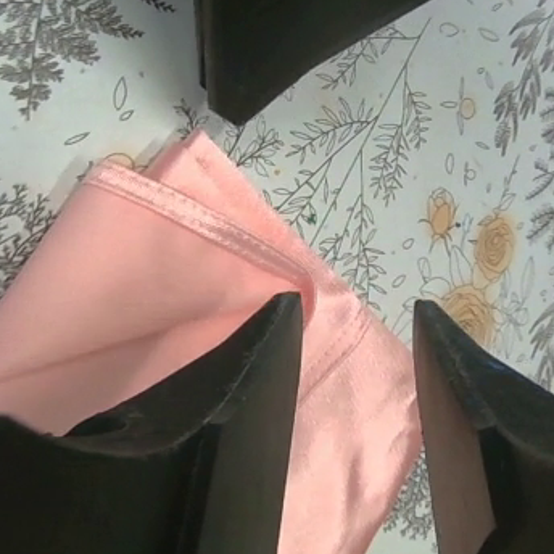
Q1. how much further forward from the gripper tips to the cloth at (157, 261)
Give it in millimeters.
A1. 25mm

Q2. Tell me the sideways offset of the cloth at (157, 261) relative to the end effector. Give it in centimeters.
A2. Left: 5.6cm

